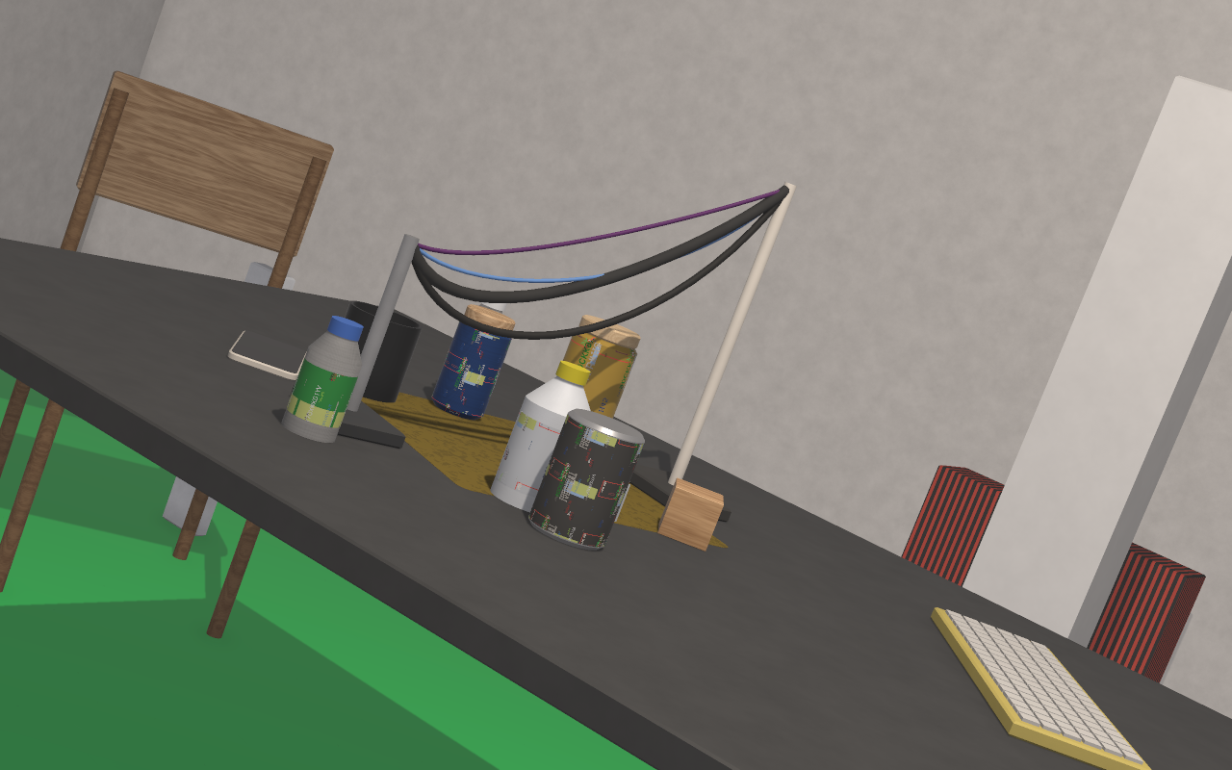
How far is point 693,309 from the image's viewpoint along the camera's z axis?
5.467m

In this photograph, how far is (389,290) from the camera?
1688mm

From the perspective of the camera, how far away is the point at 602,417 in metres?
1.606

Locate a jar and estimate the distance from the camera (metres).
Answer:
(473, 365), 1.944 metres

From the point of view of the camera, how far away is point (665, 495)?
6.230ft

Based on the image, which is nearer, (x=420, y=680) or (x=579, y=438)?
(x=579, y=438)

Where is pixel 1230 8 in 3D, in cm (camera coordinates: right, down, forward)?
(170.9, -104.8, 493.2)

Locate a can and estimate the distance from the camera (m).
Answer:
(586, 479), 1.559 m

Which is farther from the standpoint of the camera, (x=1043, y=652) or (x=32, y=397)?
(x=32, y=397)

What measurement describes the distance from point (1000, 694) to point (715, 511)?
0.337 metres

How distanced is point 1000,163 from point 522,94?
1.530m

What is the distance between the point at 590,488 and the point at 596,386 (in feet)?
1.301

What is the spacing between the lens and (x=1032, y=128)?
511.7 centimetres

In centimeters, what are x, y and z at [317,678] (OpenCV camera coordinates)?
(-52.0, 51.0, 308.6)

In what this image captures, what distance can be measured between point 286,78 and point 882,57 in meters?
2.016

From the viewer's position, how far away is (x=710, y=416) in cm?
545.1

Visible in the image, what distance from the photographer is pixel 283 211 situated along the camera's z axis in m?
3.330

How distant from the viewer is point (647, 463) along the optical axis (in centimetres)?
211.5

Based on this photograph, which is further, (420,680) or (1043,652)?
(420,680)
